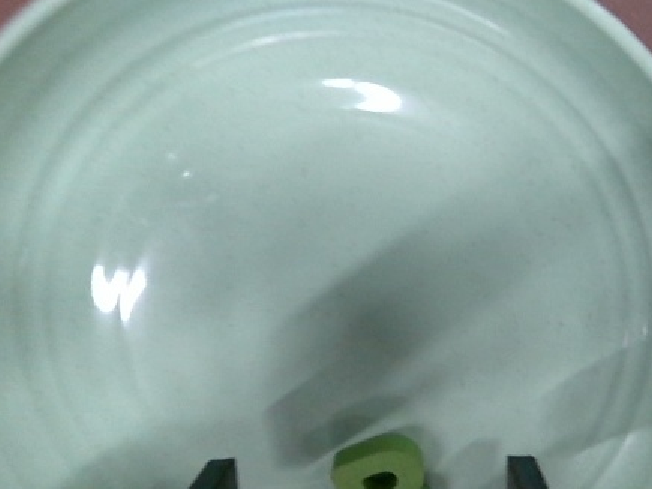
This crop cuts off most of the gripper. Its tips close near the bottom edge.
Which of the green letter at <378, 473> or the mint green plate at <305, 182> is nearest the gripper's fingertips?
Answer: That would be the green letter.
